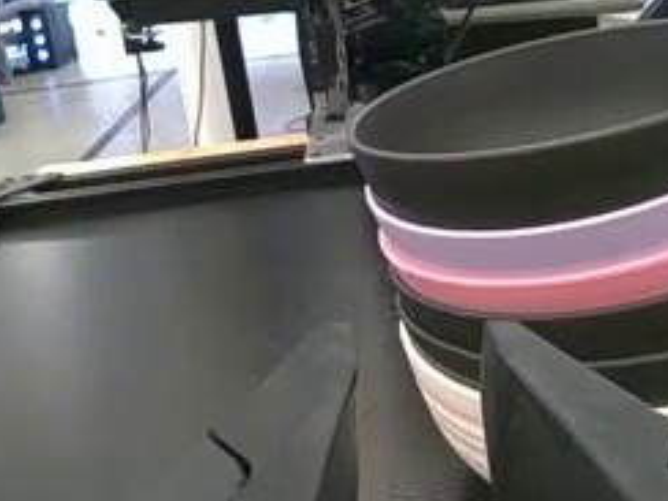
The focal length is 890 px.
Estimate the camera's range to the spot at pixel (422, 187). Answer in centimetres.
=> 27.2 cm or so.
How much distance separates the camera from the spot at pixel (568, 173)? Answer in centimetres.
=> Maybe 24.7 cm.
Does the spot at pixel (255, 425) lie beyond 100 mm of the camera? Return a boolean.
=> false
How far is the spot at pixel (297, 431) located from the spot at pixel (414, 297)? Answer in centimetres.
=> Close to 23.2 cm.
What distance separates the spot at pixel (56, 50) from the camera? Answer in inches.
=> 219.9 in from the camera.
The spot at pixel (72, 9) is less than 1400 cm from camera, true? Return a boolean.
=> true
